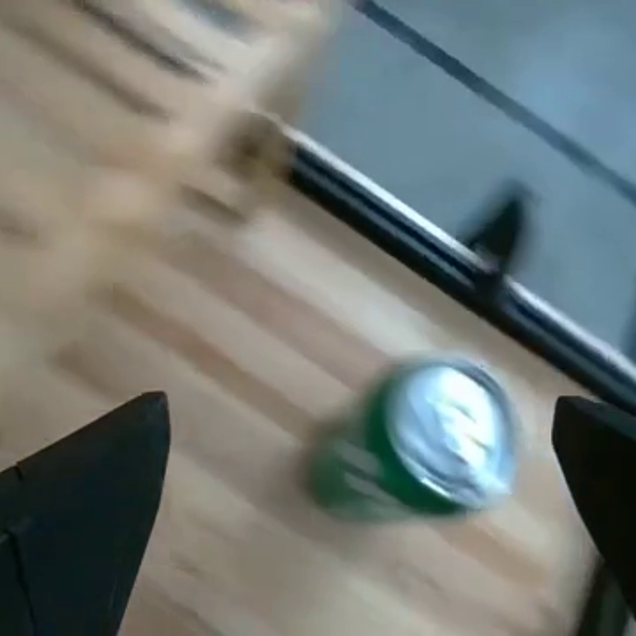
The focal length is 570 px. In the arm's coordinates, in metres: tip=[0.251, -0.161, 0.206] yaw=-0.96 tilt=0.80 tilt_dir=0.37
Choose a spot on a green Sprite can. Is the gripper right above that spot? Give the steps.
Green Sprite can: pixel (414, 460)
Where the gripper would land: (244, 511)
Error right in the picture ≈ 0.048 m
Error up in the picture ≈ 0.010 m
Picture right, in the arm's axes = (cos(yaw), sin(yaw)) = (cos(-0.96), sin(-0.96)) = (0.574, -0.819)
Picture up, in the arm's axes = (-sin(yaw), cos(yaw)) = (0.819, 0.574)
Move = error right × picture right + error up × picture up = 0.048 × (0.574, -0.819) + 0.010 × (0.819, 0.574) = (0.036, -0.034) m
Target = tip + move = (0.251, -0.161) + (0.036, -0.034) = (0.287, -0.195) m
Length of the move = √(0.036² + (-0.034)²) = 0.050 m
Lined up (within 0.02 m)? 0.050 ≥ 0.02, so no
